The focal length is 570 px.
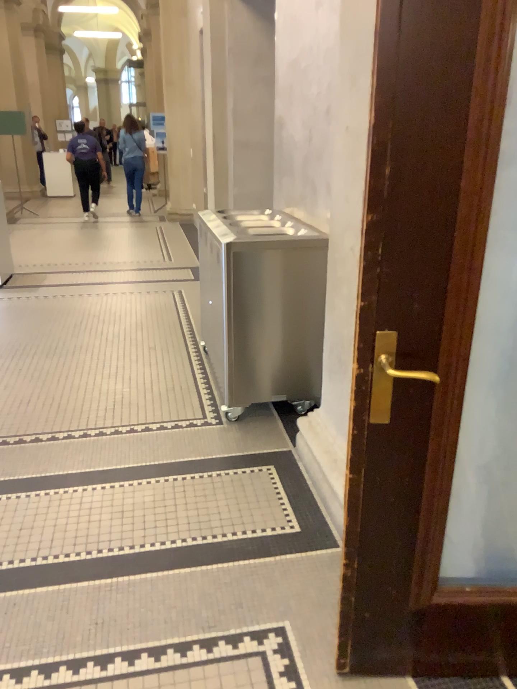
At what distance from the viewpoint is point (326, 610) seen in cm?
190

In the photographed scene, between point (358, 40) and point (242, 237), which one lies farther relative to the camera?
point (242, 237)

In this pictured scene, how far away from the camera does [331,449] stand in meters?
2.36

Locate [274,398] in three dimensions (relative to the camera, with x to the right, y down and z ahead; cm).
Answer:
(8, 31, 313)

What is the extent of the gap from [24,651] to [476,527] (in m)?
1.45

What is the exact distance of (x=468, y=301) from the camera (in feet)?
4.13

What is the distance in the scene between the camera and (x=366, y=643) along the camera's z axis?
5.39ft

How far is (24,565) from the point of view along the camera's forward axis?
2.10 m

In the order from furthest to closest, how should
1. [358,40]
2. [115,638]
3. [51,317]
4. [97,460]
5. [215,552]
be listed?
[51,317] → [97,460] → [215,552] → [358,40] → [115,638]

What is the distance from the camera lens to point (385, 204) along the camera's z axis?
120 centimetres

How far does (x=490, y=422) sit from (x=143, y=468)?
1.64 meters

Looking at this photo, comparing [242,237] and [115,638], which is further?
[242,237]

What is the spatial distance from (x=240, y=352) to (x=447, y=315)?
1.76 meters

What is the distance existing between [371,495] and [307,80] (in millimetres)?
2494

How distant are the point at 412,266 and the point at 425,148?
246 mm

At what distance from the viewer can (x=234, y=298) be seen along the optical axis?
2.84 m

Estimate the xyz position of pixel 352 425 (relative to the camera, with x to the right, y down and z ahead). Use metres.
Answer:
(0.23, 0.20, 1.39)

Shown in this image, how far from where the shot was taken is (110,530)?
2.29 meters

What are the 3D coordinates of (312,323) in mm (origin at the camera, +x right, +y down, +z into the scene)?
(273, -101, 2955)

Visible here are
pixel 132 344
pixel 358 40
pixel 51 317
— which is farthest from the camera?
pixel 51 317

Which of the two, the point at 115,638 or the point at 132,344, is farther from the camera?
the point at 132,344

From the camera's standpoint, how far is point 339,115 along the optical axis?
7.29ft

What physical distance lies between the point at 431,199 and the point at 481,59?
27 cm
